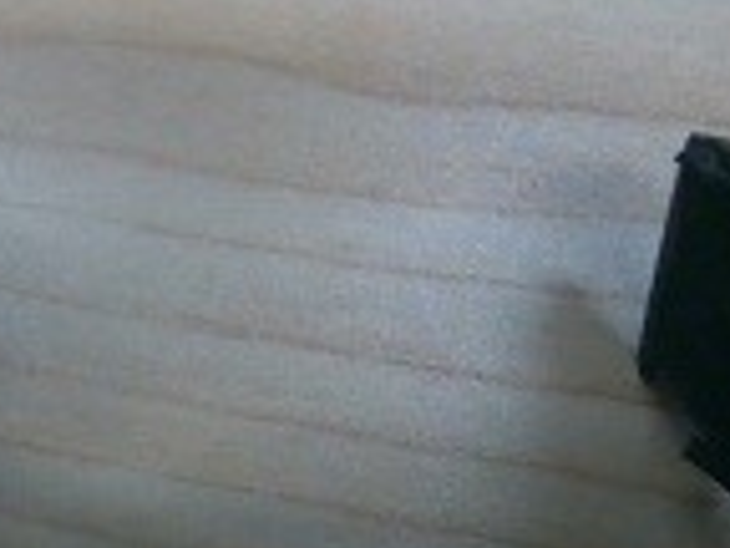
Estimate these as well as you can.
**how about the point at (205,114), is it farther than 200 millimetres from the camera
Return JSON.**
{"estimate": false}

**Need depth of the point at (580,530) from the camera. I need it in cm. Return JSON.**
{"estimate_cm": 10.5}

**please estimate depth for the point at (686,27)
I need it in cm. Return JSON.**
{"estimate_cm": 12.8}

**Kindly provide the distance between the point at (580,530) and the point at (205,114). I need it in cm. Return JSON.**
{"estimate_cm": 5.1}

